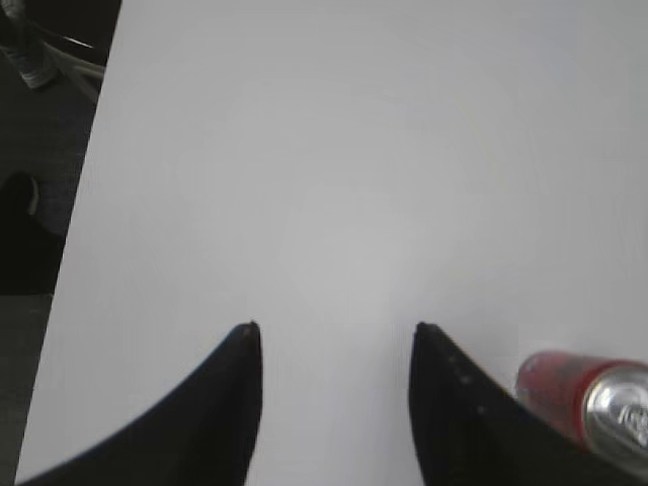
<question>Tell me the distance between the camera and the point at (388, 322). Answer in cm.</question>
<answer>39.2 cm</answer>
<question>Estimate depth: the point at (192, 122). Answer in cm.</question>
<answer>45.5 cm</answer>
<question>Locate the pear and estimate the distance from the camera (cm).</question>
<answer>no pear in view</answer>
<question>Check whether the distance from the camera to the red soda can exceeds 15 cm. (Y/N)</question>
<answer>Y</answer>
